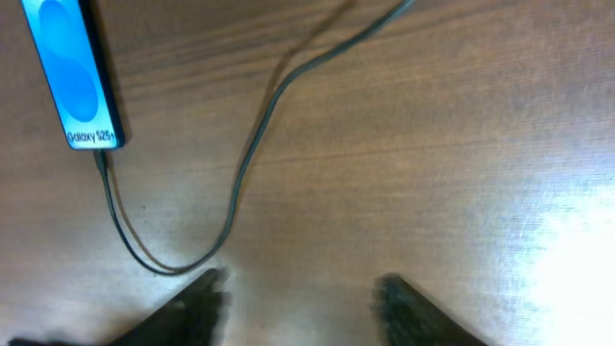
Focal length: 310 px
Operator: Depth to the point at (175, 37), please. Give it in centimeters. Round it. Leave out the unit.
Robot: 24
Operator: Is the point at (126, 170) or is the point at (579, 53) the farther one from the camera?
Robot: point at (126, 170)
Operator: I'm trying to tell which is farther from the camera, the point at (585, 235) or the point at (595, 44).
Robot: point at (585, 235)
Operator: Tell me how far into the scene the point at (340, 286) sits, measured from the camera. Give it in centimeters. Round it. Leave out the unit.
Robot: 26
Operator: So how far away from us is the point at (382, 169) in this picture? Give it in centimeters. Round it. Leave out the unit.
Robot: 22
